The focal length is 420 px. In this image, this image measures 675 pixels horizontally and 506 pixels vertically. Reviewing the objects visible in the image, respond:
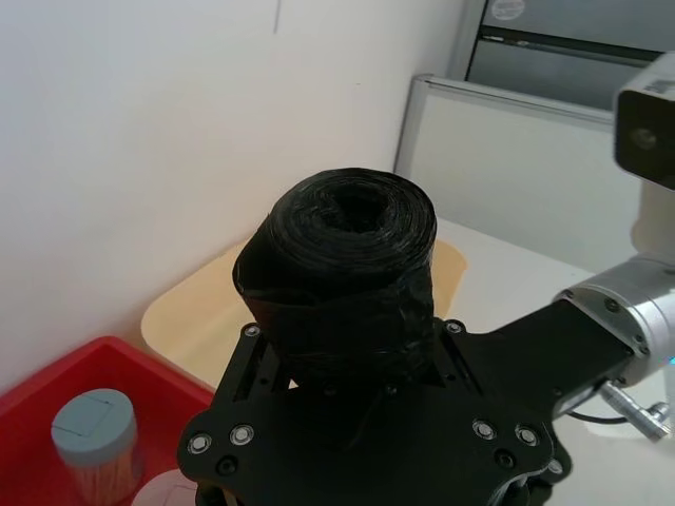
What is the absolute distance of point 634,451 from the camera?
43.7 cm

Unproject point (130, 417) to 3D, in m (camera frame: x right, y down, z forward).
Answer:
(-0.147, 0.117, 0.293)

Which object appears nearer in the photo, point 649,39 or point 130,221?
point 130,221

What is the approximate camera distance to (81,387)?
360 millimetres

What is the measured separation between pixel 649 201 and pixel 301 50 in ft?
1.34

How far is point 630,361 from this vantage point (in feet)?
0.64

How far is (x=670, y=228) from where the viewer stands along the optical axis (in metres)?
0.19

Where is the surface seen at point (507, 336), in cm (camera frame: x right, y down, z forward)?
(8.0, 3.9, 19.4)

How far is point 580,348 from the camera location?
7.46 inches

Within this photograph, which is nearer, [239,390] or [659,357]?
[239,390]

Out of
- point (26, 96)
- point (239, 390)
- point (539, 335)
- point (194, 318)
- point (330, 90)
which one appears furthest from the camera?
point (330, 90)

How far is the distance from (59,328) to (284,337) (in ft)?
1.06

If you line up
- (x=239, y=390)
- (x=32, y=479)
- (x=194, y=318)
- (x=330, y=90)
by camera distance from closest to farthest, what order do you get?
(x=239, y=390)
(x=32, y=479)
(x=194, y=318)
(x=330, y=90)

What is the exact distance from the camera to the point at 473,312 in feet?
2.00

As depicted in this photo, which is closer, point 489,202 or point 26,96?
point 26,96

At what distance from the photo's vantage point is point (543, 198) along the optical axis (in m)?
0.82

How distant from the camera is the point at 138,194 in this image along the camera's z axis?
36.3 cm

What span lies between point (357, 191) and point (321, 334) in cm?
3.6

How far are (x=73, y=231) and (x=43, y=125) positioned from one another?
0.274 ft

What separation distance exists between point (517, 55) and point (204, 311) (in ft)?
2.97

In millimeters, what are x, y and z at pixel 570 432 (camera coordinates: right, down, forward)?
(253, 194, 446)

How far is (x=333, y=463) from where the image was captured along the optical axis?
97mm

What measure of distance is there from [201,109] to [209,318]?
0.779 feet
